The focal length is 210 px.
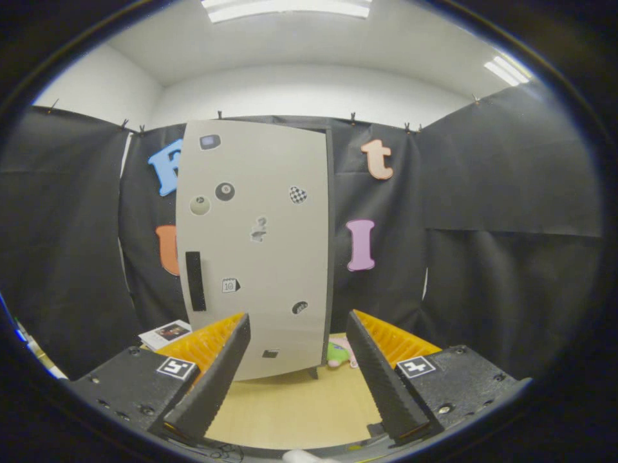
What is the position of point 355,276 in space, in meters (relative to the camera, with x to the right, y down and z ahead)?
(0.261, 0.285, 1.102)

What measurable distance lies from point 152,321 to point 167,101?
1.81 metres

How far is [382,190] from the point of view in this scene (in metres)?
1.11

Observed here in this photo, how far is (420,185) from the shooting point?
1088mm

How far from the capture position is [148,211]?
0.89m

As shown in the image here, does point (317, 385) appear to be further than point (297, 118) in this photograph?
No

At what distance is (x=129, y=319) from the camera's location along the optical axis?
0.75 metres

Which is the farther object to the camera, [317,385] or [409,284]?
[409,284]

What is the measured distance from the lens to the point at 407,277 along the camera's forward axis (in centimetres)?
110.2

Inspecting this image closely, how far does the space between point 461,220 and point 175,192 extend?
4.848 feet

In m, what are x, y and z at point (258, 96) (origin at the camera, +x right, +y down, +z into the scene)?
(-0.311, -1.041, 1.059)

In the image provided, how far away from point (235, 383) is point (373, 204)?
1.17 m

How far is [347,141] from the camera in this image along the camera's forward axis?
110.3 cm

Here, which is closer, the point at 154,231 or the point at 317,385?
the point at 317,385

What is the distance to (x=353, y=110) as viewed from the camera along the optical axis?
1.11 meters

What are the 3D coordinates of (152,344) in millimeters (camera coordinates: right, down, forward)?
(-594, 509, 503)

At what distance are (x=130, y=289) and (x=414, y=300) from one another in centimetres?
174.7

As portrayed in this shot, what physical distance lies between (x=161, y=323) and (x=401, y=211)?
5.254 ft

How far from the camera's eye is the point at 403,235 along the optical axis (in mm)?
1104

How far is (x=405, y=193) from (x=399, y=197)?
1.95 inches

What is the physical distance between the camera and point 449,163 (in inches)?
32.86
